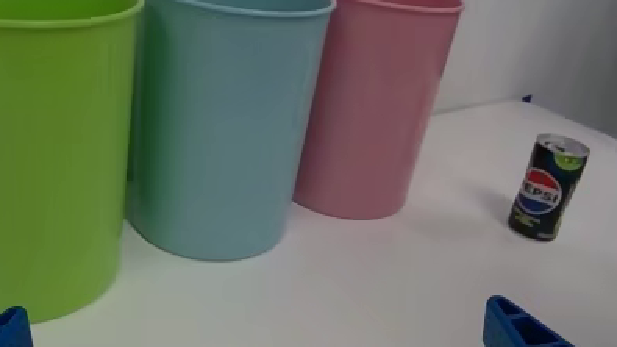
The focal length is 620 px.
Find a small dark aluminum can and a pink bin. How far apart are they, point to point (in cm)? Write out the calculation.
Small dark aluminum can: at (549, 188), depth ≈ 61.9 cm
Pink bin: at (375, 91), depth ≈ 56.7 cm
Gap in the image plane ≈ 20.8 cm
Depth gap = 61.9 − 56.7 = 5.2 cm
Total distance = √(gap in the image plane² + depth gap²) = √(20.8² + 5.2²) = 21.4 cm
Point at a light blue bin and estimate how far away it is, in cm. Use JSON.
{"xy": [224, 107], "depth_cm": 46.4}
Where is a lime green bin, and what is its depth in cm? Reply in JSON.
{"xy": [5, 130], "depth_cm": 36.6}
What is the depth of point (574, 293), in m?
0.562
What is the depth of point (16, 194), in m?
0.384
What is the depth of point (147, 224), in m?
0.533
